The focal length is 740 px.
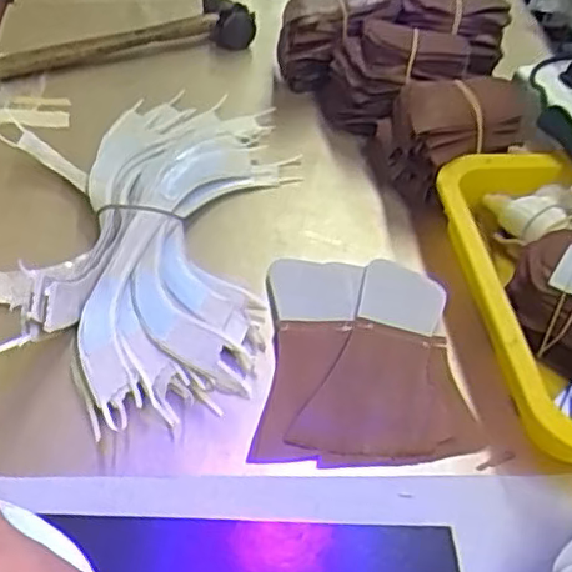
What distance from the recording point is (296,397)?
17.30 inches

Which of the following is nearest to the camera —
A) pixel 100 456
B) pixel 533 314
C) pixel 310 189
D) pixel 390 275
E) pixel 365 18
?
pixel 100 456

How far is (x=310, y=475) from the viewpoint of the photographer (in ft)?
1.34

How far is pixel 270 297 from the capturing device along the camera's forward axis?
19.64 inches

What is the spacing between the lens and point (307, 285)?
50.3 centimetres

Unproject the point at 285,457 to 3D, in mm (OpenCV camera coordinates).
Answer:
(0, 97, 413)

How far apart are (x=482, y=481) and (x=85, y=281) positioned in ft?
0.88

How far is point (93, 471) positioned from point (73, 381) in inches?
2.66

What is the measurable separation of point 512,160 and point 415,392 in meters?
0.22

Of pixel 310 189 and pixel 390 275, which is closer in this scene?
pixel 390 275

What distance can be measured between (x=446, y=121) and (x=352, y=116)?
9.6 centimetres

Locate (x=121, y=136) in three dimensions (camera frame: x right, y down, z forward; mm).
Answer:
(-134, -119, 603)

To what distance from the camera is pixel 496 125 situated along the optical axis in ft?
1.87

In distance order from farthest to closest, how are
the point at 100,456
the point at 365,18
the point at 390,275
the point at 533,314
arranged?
the point at 365,18 → the point at 390,275 → the point at 533,314 → the point at 100,456

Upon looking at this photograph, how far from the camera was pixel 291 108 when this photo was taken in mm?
673

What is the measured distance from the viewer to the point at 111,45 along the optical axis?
714 mm

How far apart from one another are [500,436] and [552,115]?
25.9cm

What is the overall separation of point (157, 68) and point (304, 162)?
0.651ft

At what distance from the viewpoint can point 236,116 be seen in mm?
635

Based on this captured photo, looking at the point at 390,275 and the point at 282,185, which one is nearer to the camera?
the point at 390,275

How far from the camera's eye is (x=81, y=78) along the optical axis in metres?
0.69

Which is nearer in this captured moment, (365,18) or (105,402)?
(105,402)

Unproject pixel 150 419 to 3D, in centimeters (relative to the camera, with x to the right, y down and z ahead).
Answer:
(-7.9, 7.8, 42.2)
